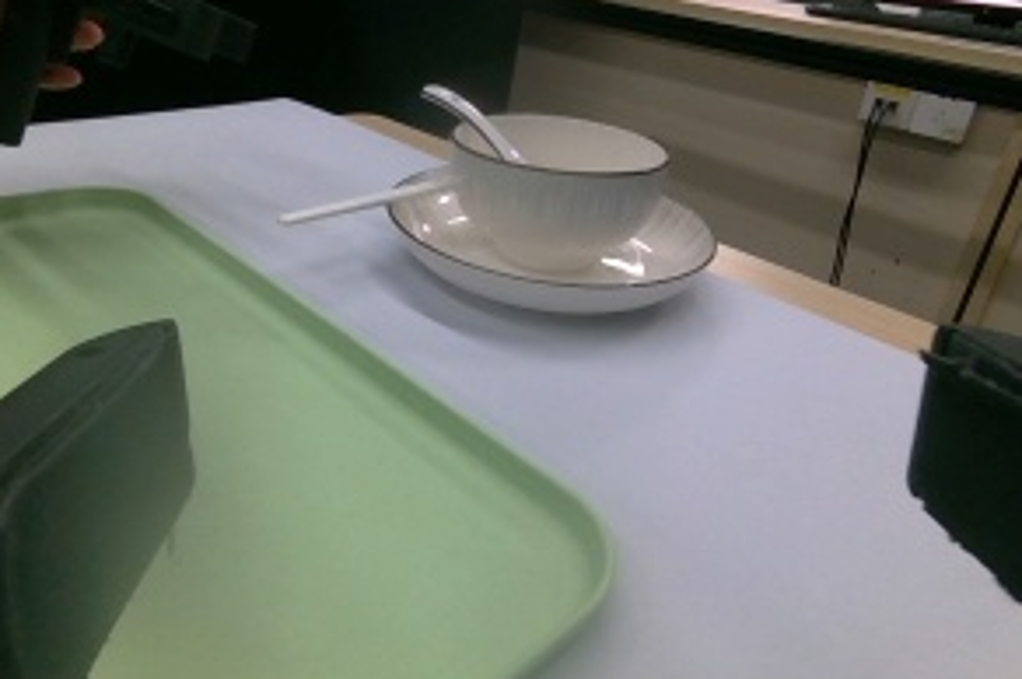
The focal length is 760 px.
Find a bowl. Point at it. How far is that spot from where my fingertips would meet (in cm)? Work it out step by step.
Where the fingertips would meet: pixel (537, 355), depth ≈ 11.2 cm
Bowl: pixel (558, 208), depth ≈ 35.9 cm
Ahead = object depth - fingertip depth = 35.9 - 11.2 = 24.7 cm
Right of the fingertips ≈ 3.0 cm
Down from the fingertips ≈ -5.1 cm
Straight-line distance = sqrt(ahead^2 + right^2 + down^2) = sqrt(24.7^2 + 3.0^2 + (-5.1)^2) = 25.4 cm
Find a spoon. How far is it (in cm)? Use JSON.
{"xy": [435, 92], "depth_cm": 42.0}
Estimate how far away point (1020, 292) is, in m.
1.30
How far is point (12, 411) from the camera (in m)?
0.07
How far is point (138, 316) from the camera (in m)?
0.34
